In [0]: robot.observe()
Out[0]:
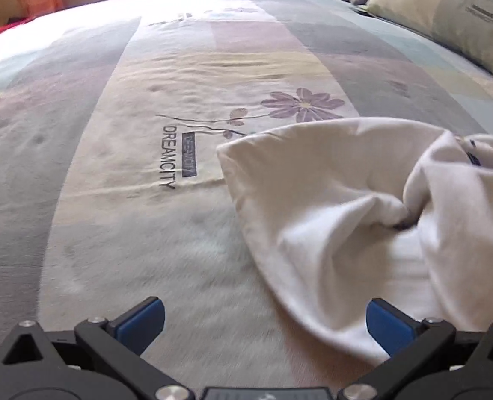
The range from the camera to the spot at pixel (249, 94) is 40.6 centimetres.
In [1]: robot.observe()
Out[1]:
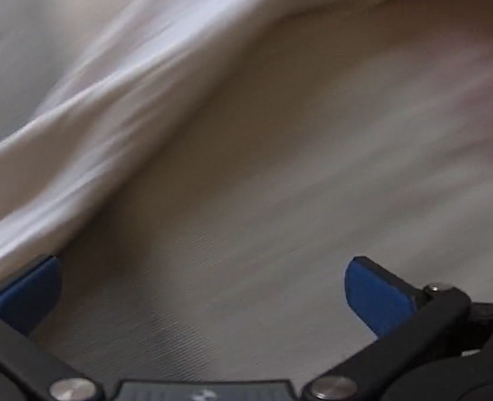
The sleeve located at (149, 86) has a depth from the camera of 22.9 centimetres.
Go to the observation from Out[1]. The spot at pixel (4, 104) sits 27.5 centimetres from the camera.
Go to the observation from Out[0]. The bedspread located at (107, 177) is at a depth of 28.2 centimetres.
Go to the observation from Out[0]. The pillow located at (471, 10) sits 61.9 centimetres from the camera.
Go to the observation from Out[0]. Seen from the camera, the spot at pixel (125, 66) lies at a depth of 46.8 centimetres.
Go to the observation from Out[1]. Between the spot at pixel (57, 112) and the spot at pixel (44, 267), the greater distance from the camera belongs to the spot at pixel (57, 112).
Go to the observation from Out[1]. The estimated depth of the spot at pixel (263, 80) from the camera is 24.9 centimetres.
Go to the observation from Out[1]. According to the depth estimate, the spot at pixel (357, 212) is 21.4 centimetres from the camera.
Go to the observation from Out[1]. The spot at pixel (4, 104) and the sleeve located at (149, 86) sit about 12.8 centimetres from each other.
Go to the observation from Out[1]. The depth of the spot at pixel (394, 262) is 20.3 centimetres.
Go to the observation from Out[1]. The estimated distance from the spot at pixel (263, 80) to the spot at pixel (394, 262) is 12.6 centimetres.
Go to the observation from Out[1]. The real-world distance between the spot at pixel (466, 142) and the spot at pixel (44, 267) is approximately 20.9 centimetres.
